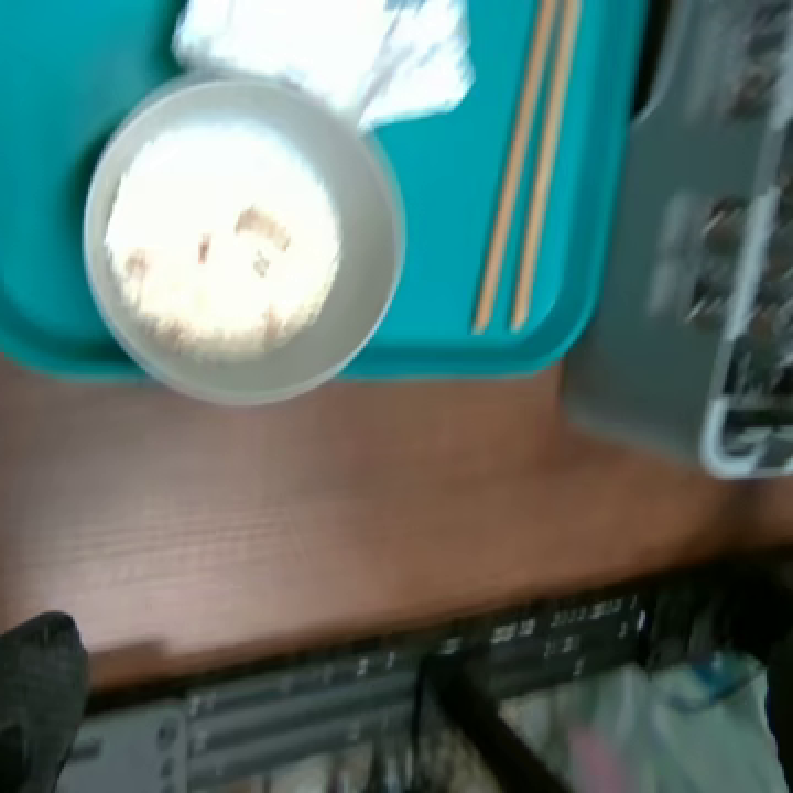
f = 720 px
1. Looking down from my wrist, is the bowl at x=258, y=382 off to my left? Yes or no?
yes
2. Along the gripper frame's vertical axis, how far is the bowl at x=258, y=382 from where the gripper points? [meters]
0.048 m down
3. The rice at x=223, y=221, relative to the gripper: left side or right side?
left
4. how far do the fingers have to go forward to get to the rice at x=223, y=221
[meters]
0.217 m
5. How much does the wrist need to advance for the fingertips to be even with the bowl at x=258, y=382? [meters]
0.190 m
